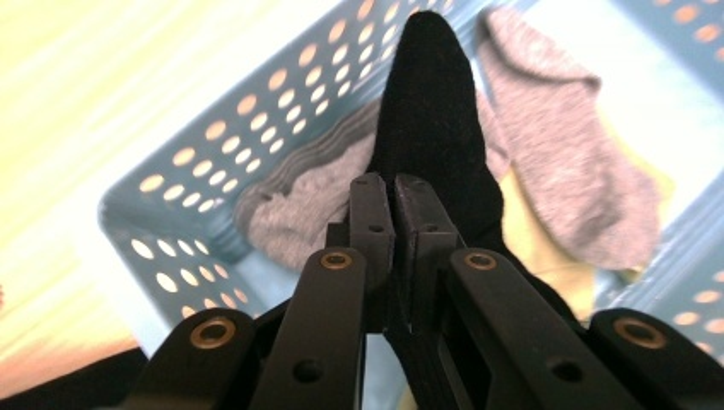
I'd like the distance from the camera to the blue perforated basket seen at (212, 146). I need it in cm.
14.3 centimetres.
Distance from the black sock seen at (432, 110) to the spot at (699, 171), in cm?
15.9 centimetres.
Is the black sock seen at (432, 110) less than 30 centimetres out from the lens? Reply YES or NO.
YES.
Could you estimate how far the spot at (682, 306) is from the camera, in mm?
188 millimetres.
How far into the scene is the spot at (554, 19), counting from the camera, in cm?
21.2 centimetres.
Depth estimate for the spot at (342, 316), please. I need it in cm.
6.1 centimetres.
